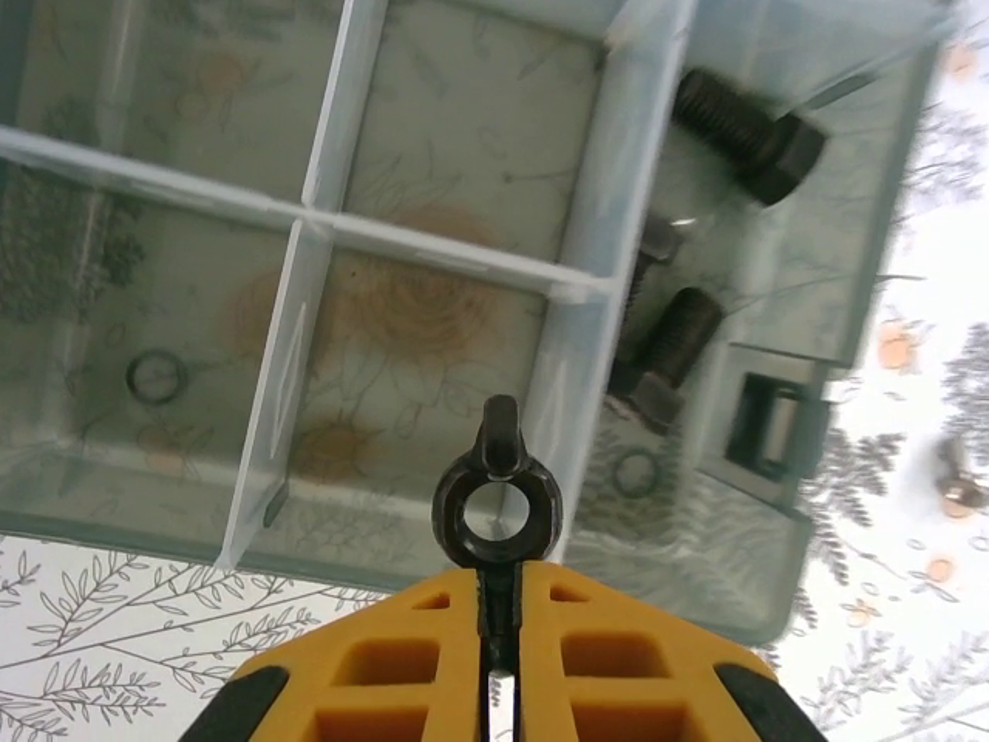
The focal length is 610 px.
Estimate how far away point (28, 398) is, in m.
0.16
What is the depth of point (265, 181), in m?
0.17
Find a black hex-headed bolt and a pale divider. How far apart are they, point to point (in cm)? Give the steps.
Black hex-headed bolt: at (643, 387), depth ≈ 16.1 cm
Pale divider: at (643, 62), depth ≈ 13.9 cm
Offset in the image plane ≈ 7.5 cm
Depth offset = 16.1 − 13.9 = 2.2 cm
Distance = √(offset in the image plane² + depth offset²) = √(7.5² + 2.2²) = 7.8 cm
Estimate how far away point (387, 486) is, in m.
0.18
